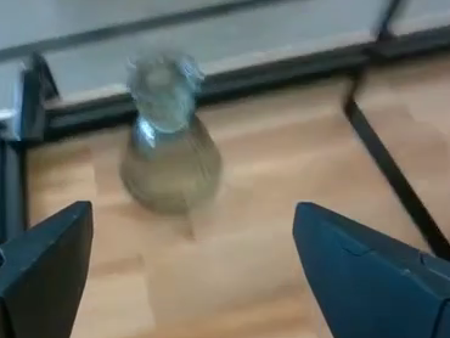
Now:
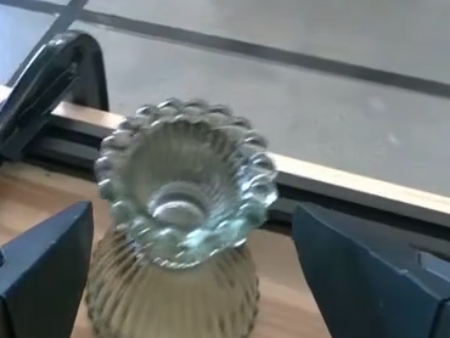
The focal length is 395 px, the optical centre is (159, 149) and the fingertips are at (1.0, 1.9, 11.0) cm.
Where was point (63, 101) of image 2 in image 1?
[40, 100]
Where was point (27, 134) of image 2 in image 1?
[39, 122]
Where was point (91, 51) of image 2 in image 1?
[42, 63]
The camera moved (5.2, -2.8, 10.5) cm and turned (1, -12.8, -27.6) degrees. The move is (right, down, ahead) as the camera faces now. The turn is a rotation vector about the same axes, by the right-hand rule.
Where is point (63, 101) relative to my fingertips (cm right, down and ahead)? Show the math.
In image 1: (40, 100)
Lens distortion: small
With the camera's turn undone = (40, 100) rotated by (-1, 12.8, 27.6) degrees = (161, 81)
Shift in x = 161 − 63 = 98 px
Pixels from centre = 161 − 159 = 2 px
Depth = (focal length × move right − pixels from centre × move ahead) ÷ shift = (395 × 5.2 − 2 × 10.5) ÷ 98 = (2054 − 21) ÷ 98 = 2033 ÷ 98 = 20.7 cm
Right of the camera = (x − centre x) × depth ÷ focal length = (63 − 159) × 20.7 ÷ 395 = -5.0 cm
Down from the camera = (y − centre y) × depth ÷ focal length = (101 − 149) × 20.7 ÷ 395 = -2.5 cm
From the fingertips = (right, down, depth) − fingertips = (-5.0, -2.5, 20.7) − (1.0, 1.9, 11.0) = (-6.0, -4.4, 9.7) cm
If I closed now, would that point be between the fingertips? no
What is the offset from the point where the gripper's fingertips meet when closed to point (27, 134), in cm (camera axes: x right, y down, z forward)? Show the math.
In image 1: (39, 122)
Lens distortion: small
With the camera's turn undone = (39, 122) rotated by (-1, 12.8, 27.6) degrees = (151, 99)
Shift in x = 151 − 27 = 124 px
Pixels from centre = 151 − 159 = -8 px
Depth = (focal length × move right − pixels from centre × move ahead) ÷ shift = (395 × 5.2 − (-8) × 10.5) ÷ 124 = (2054 − (-84)) ÷ 124 = 2138 ÷ 124 = 17.2 cm
Right of the camera = (x − centre x) × depth ÷ focal length = (27 − 159) × 17.2 ÷ 395 = -5.7 cm
Down from the camera = (y − centre y) × depth ÷ focal length = (134 − 149) × 17.2 ÷ 395 = -0.7 cm
From the fingertips = (right, down, depth) − fingertips = (-5.7, -0.7, 17.2) − (1.0, 1.9, 11.0) = (-6.7, -2.6, 6.2) cm
If I closed now, would that point be between the fingertips? no
